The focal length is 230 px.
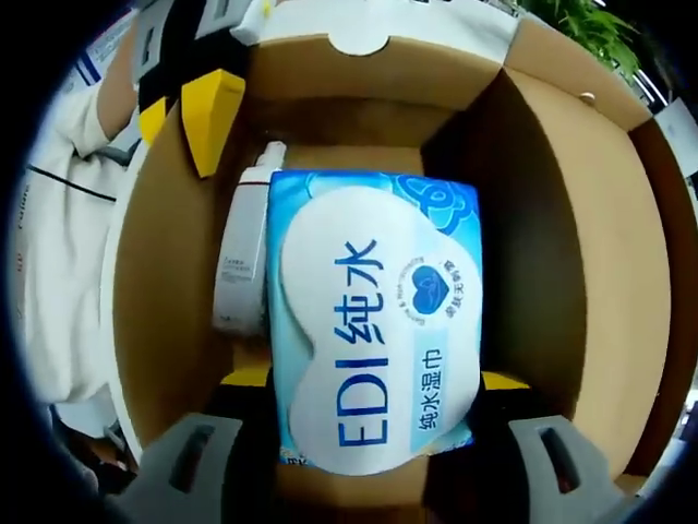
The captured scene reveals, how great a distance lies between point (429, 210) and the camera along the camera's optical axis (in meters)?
0.081

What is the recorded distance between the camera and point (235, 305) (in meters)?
0.094

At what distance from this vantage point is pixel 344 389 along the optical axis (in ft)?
0.212

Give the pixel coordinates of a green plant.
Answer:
(589, 22)

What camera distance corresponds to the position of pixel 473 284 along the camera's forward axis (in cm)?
7.8

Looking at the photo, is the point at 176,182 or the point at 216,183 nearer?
the point at 176,182

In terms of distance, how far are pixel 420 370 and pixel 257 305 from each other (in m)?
0.075

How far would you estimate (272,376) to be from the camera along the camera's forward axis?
85 mm

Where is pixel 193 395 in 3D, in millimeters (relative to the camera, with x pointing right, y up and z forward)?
(-79, -59, 71)

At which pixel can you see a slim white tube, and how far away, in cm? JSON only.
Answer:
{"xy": [242, 262], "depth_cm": 9.8}

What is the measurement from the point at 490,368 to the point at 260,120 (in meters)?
0.193

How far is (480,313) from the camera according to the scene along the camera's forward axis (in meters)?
0.077

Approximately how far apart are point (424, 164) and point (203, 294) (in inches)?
6.31

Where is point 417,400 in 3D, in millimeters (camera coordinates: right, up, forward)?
(17, -44, 66)

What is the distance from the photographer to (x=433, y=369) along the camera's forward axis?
0.228ft

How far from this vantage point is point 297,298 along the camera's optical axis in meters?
0.070

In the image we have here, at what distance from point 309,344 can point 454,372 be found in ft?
0.166

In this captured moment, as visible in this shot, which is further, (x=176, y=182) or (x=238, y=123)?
(x=238, y=123)
